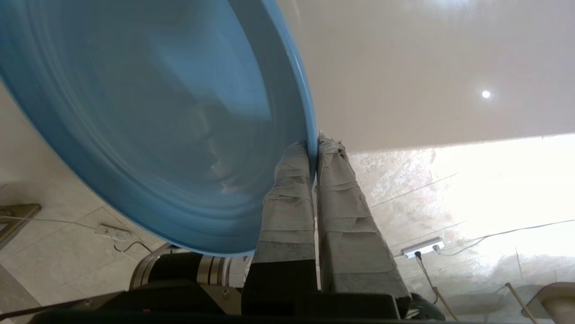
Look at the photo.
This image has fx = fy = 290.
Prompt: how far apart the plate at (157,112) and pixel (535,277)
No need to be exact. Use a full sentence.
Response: In the real scene, the plate at (157,112) and pixel (535,277) are separated by 2.3 m, point to point.

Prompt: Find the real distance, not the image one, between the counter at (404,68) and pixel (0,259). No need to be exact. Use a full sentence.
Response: Measured in 3D, the distance from the counter at (404,68) to pixel (0,259) is 2.5 m.

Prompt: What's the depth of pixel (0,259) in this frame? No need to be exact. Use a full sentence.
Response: The distance from the camera to pixel (0,259) is 1.8 m.

